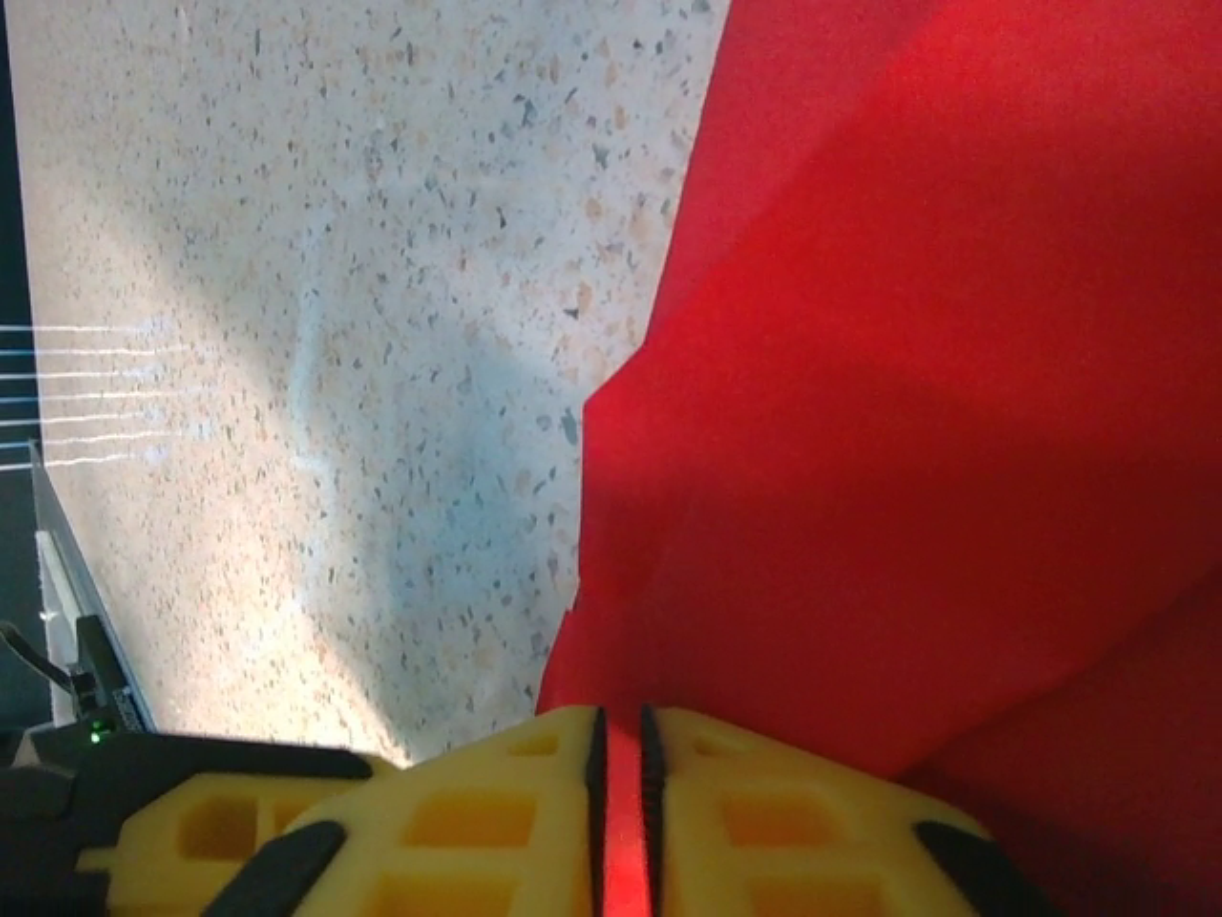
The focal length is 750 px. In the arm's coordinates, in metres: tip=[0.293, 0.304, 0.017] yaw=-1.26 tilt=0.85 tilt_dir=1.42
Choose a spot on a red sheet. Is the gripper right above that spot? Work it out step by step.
Red sheet: pixel (902, 501)
Where the gripper would land: (630, 741)
Gap right in the picture ≈ 0.034 m
Gap up in the picture ≈ 0.035 m
Picture right, in the arm's axes = (cos(yaw), sin(yaw)) = (cos(-1.26), sin(-1.26)) = (0.306, -0.952)
Picture up, in the arm's axes = (-sin(yaw), cos(yaw)) = (0.952, 0.306)
Move = gap right · picture right + gap up · picture up = 0.034 · (0.306, -0.952) + 0.035 · (0.952, 0.306) = (0.044, -0.022) m
New position = tip + move = (0.293, 0.304) + (0.044, -0.022) = (0.337, 0.282) m
Distance to move = √(0.044² + (-0.022)²) = 0.049 m
Lined up (within 0.02 m)? 0.049 ≥ 0.02, so no
